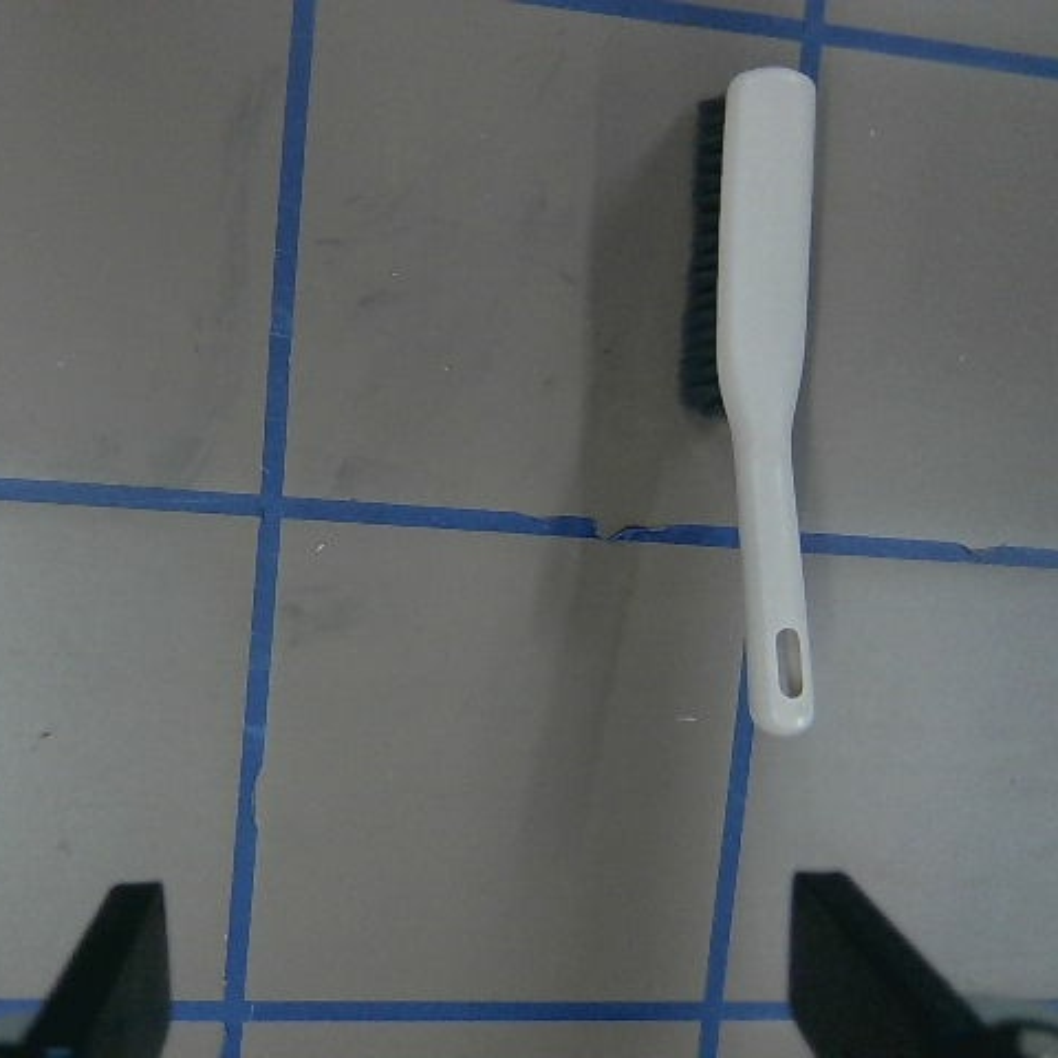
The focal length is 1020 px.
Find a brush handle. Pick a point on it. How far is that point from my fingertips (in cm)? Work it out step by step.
Where the fingertips would meet: pixel (473, 901), depth ≈ 16.0 cm
Brush handle: pixel (768, 170), depth ≈ 42.5 cm
Forward = object depth - fingertip depth = 42.5 - 16.0 = 26.5 cm
Right of the fingertips ≈ 14.3 cm
Down from the fingertips ≈ -20.8 cm
Total distance = sqrt(forward^2 + right^2 + down^2) = sqrt(26.5^2 + 14.3^2 + (-20.8)^2) = 36.6 cm
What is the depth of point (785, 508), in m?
0.43
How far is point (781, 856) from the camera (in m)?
0.51
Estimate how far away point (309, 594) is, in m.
0.47
